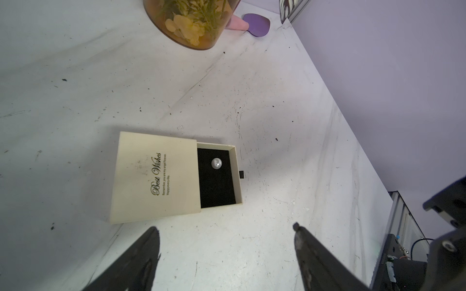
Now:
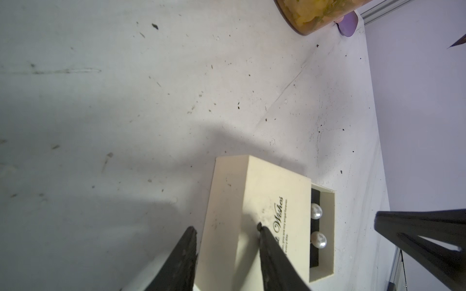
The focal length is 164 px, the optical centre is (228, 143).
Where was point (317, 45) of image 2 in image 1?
[224, 52]
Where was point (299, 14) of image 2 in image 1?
[188, 39]
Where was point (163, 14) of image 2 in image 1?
[70, 72]
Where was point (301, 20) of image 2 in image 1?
[193, 41]
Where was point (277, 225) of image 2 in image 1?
[156, 170]
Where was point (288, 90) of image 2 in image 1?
[193, 90]
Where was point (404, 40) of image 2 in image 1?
[324, 21]
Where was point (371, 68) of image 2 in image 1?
[309, 51]
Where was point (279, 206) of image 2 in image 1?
[157, 158]
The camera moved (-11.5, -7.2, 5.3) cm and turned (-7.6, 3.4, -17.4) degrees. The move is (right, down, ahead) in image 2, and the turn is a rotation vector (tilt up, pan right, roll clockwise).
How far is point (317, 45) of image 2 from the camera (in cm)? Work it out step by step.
In image 1: (224, 52)
Lens distortion: small, but non-square pixels can throw off triangulation
Depth ≈ 27.3 cm
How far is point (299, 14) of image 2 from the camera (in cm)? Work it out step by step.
In image 1: (188, 39)
Lens distortion: small, but non-square pixels can throw off triangulation
Depth ≈ 20.3 cm
